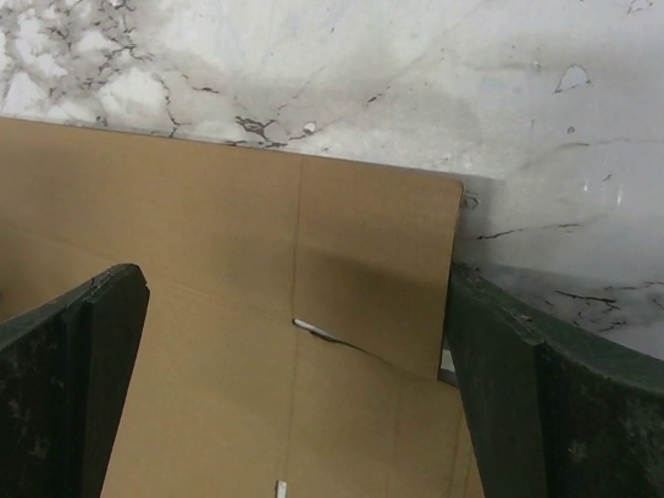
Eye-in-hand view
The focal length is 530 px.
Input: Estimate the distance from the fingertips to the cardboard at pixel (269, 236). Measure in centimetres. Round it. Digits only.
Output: 4
